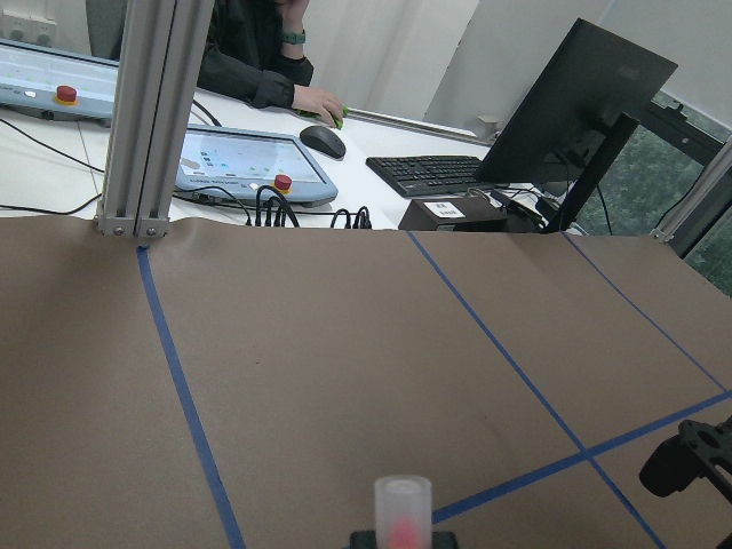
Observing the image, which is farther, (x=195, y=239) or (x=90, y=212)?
(x=90, y=212)

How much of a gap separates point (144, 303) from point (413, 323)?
304 millimetres

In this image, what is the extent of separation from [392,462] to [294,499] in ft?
0.333

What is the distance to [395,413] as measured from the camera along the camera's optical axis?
0.520 meters

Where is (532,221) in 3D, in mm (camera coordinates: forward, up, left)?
(1205, 126, -377)

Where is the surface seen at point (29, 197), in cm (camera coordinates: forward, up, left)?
(70.7, 10.6, 45.0)

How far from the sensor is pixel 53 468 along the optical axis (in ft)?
1.182

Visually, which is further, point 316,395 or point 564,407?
point 564,407

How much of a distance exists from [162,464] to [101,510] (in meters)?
0.051

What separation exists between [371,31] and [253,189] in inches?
72.26

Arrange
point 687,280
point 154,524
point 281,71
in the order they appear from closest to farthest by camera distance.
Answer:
point 154,524
point 687,280
point 281,71

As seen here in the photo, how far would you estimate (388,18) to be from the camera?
2.373 m

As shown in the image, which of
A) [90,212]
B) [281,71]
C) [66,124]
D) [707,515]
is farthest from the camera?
[281,71]

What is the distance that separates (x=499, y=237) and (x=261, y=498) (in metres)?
0.661

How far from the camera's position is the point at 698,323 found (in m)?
0.986

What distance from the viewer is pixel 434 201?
1031 millimetres

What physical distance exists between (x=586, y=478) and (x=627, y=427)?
135mm

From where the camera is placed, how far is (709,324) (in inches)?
39.51

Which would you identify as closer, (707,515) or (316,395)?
(316,395)

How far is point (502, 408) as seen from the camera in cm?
58.8

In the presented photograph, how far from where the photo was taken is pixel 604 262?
1.031 metres

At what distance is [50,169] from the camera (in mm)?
769

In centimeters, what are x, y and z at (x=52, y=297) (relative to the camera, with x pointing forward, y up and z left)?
(46.6, -1.9, 27.6)
